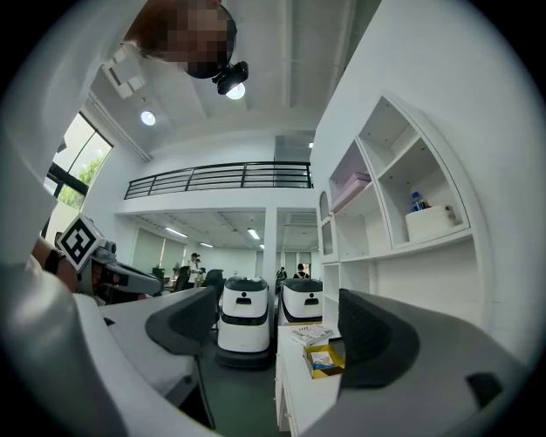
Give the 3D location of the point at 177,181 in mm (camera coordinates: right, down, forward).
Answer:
(-2725, -1054, 3196)

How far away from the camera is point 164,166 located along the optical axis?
3697 millimetres

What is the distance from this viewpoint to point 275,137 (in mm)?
3893

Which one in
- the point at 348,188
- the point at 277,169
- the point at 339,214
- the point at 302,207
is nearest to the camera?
the point at 348,188

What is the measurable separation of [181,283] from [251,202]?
1940 mm

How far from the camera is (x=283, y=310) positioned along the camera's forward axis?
4.497ft

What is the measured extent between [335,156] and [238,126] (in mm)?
3702

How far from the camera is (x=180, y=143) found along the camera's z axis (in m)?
3.762

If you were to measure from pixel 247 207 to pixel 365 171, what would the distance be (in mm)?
2181

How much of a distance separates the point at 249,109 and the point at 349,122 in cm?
410.0

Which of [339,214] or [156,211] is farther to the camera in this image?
[156,211]

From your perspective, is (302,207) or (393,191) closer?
(393,191)

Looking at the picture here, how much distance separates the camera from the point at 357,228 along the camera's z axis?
0.845 m

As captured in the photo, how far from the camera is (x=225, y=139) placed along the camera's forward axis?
3.894 metres

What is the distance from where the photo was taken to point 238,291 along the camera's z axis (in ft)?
4.285

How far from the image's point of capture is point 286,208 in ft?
8.571

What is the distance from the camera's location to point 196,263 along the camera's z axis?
4942 mm

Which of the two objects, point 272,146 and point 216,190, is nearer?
point 216,190

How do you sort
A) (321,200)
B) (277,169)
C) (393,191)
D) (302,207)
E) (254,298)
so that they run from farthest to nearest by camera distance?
(277,169)
(302,207)
(254,298)
(321,200)
(393,191)

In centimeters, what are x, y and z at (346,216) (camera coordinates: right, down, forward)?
(53.4, -1.4, 87.2)

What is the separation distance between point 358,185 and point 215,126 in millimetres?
5031

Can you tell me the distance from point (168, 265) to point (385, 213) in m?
6.977

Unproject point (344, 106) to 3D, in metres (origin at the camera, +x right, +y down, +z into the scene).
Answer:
(0.821, -1.306, 1.137)
